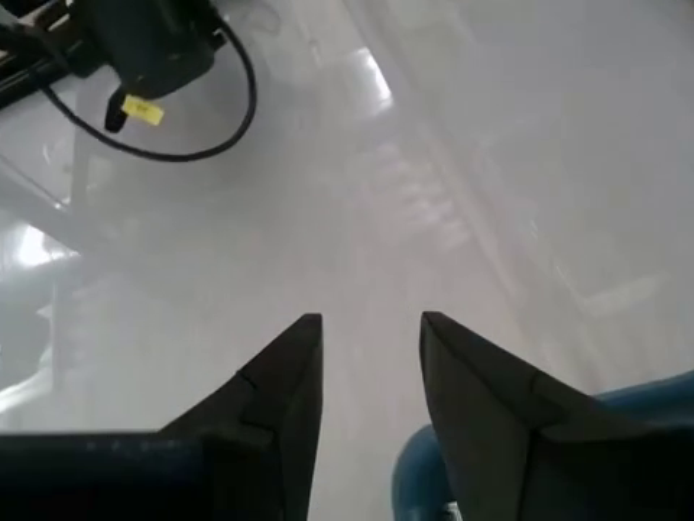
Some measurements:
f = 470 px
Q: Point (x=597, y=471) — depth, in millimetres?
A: Looks like 47 millimetres.
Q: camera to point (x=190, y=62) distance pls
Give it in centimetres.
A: Depth: 28.2 centimetres.
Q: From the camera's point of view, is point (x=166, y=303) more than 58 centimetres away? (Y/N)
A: N
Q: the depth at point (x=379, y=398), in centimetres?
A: Close to 25.7 centimetres.
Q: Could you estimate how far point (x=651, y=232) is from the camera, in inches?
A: Somewhere near 10.1 inches.
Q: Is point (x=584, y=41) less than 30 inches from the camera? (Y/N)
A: Y
